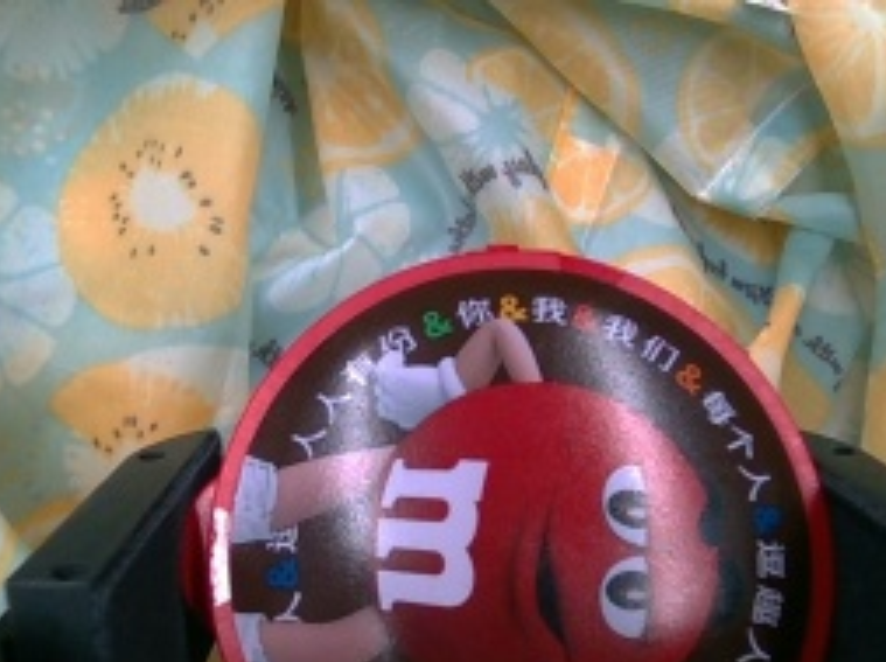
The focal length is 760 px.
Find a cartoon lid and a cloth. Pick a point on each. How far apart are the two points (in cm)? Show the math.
Cartoon lid: at (523, 555), depth ≈ 7.8 cm
Cloth: at (40, 201), depth ≈ 14.7 cm
Gap in the image plane ≈ 10.1 cm
Depth gap = 14.7 − 7.8 = 6.9 cm
Distance = √(gap in the image plane² + depth gap²) = √(10.1² + 6.9²) = 12.2 cm
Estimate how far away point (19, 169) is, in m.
0.14
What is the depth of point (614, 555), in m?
0.08
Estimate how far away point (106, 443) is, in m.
0.14
